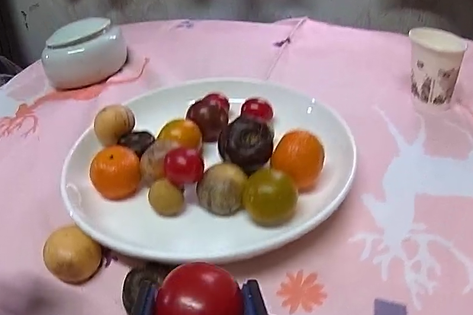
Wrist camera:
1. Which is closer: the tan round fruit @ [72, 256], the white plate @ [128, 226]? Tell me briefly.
Going with the tan round fruit.
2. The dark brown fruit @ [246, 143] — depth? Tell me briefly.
0.282 meters, roughly.
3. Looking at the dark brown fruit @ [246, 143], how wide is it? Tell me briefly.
Close to 0.043 meters.
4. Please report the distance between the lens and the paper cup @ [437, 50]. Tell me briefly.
About 0.304 meters.
